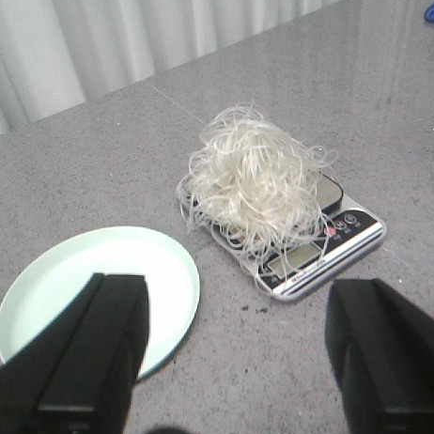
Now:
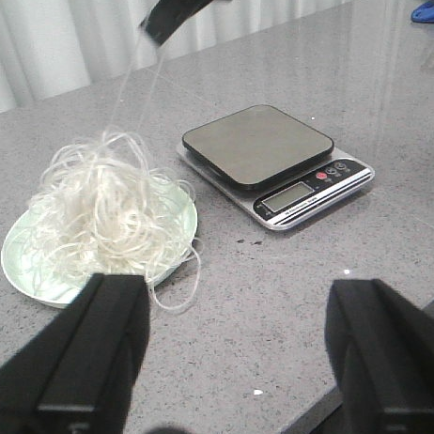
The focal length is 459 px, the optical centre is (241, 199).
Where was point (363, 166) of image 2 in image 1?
[374, 219]
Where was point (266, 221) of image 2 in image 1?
[272, 289]
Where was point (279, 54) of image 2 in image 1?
[284, 63]
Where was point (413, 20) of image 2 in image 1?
[427, 19]
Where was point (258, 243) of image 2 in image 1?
[264, 311]
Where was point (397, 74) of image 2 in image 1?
[409, 92]
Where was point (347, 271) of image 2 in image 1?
hidden
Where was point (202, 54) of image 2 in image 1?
[202, 63]
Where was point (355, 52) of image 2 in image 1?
[364, 61]
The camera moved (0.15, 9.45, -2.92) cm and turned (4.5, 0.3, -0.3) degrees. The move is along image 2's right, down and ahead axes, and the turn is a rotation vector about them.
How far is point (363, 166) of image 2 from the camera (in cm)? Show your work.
Match in image 1: (374, 219)
Lens distortion: small
Corrected for the turn = (374, 219) rotated by (-4.5, -0.3, 0.3) degrees = (372, 256)
Parallax in y = 256 - 166 = 90 px
Pixels from centre = 256 - 199 = 57 px
Depth = (focal length · move down - pixels from centre · move ahead) / parallax = (459 · 9.45 - 57 · (-2.92)) / 90 = (4337.55 - (-166.44)) / 90 = 4503.99 / 90 = 50.0 cm
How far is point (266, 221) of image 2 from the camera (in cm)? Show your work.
Match in image 1: (272, 289)
Lens distortion: small
Corrected for the turn = (272, 289) rotated by (-4.5, -0.3, 0.3) degrees = (270, 327)
Parallax in y = 327 - 221 = 106 px
Pixels from centre = 327 - 199 = 128 px
Depth = (focal length · move down - pixels from centre · move ahead) / parallax = (459 · 9.45 - 128 · (-2.92)) / 106 = (4337.55 - (-373.76)) / 106 = 4711.31 / 106 = 44.4 cm
